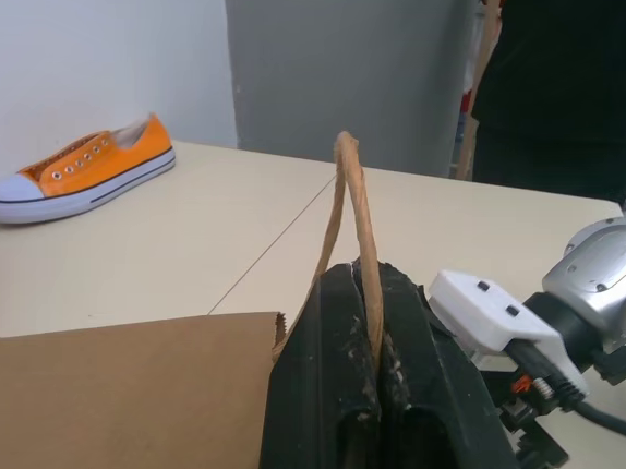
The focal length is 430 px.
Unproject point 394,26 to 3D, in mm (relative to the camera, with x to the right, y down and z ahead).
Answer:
(163, -418, 865)

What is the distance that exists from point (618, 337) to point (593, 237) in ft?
0.178

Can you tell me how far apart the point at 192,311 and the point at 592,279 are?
0.976 feet

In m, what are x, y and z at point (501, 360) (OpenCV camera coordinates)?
(0.084, 0.056, 0.188)

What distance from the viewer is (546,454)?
0.683 ft

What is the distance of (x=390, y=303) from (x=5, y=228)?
0.569 meters

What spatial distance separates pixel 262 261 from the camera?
438 millimetres

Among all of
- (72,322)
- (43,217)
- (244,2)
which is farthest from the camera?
(244,2)

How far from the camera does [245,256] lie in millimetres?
447

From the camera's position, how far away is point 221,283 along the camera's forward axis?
1.344 ft

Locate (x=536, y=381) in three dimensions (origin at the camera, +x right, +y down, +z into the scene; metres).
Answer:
(0.095, 0.063, 0.179)

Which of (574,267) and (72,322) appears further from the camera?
(72,322)

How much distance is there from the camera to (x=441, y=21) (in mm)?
931

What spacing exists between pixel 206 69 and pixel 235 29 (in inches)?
4.12

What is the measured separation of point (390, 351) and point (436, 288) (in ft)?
0.486

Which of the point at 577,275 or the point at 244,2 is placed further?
the point at 244,2

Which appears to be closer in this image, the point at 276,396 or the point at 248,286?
the point at 276,396

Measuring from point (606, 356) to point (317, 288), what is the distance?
7.98 inches

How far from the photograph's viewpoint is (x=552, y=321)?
0.210 m

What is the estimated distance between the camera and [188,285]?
1.335 ft

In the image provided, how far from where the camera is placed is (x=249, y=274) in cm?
42.1

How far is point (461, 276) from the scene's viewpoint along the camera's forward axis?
0.669ft

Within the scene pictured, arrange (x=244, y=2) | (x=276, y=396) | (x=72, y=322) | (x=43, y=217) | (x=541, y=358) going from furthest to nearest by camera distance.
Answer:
(x=244, y=2), (x=43, y=217), (x=72, y=322), (x=541, y=358), (x=276, y=396)
